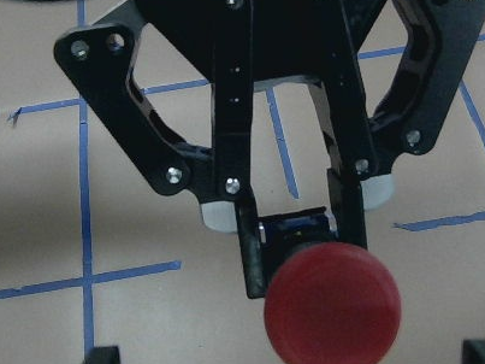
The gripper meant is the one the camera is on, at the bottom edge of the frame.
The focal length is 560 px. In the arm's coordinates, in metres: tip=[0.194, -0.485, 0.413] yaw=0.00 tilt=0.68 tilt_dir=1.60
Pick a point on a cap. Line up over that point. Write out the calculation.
Cap: at (331, 310)
Spot straight below the gripper: (287, 361)
Offset right in the picture ≈ 0.013 m
Offset up in the picture ≈ 0.011 m
Picture right, in the arm's axes = (cos(yaw), sin(yaw)) = (cos(0.00), sin(0.00)) = (1.000, 0.000)
Picture up, in the arm's axes = (-sin(yaw), cos(yaw)) = (0.000, 1.000)
Move = offset right · picture right + offset up · picture up = 0.013 · (1.000, 0.000) + 0.011 · (0.000, 1.000) = (0.013, 0.011) m
Goal = tip + move = (0.194, -0.485) + (0.013, 0.011) = (0.207, -0.474) m
Length of the move = √(0.013² + 0.011²) = 0.017 m
Already lined up (within 0.02 m)? 0.017 < 0.02, so yes
